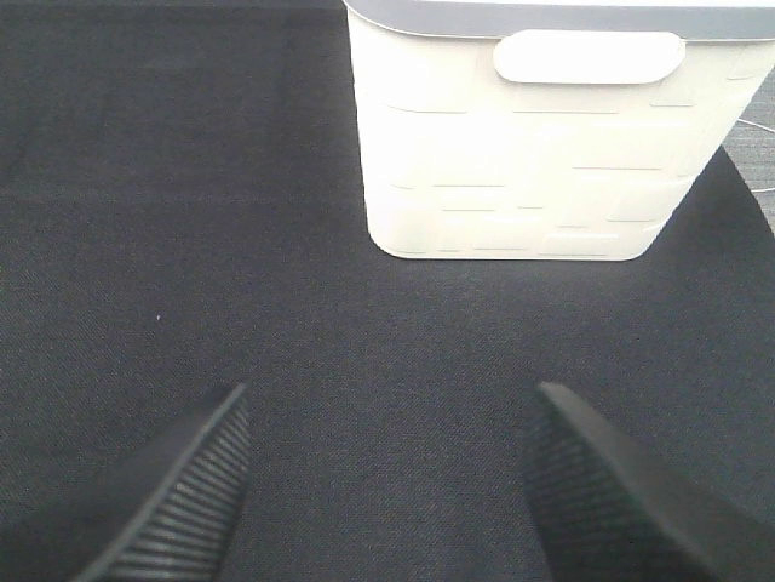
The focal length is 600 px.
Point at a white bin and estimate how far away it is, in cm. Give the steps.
Pixel: (545, 146)
Opposite edges: (359, 130), (729, 130)
Size in pixels = 729 - 359 = 370 px
True size ≈ 21.3 cm
Depth = focal length * true size / size in pixels = 600 * 21.3 / 370 = 34.5 cm
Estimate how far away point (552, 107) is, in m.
0.33
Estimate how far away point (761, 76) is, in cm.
31.8
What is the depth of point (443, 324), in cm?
41.5
